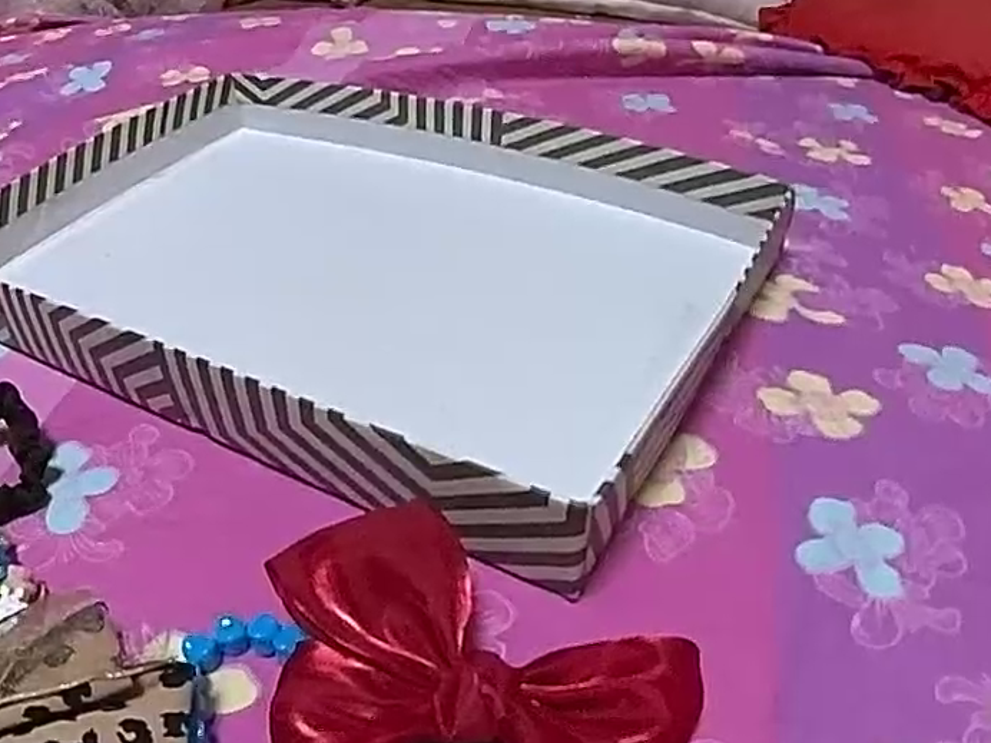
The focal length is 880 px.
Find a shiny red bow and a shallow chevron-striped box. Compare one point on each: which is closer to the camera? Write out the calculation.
Shiny red bow: pixel (464, 685), depth: about 19.1 cm
Shallow chevron-striped box: pixel (278, 420), depth: about 25.0 cm
Compare the depths: 19.1 < 25.0
Answer: shiny red bow
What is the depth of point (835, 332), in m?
0.328
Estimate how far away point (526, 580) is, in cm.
23.9
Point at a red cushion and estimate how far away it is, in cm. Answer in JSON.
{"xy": [980, 33], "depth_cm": 56.3}
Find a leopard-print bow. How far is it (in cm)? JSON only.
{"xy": [35, 706], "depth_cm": 18.1}
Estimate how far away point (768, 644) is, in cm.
22.3
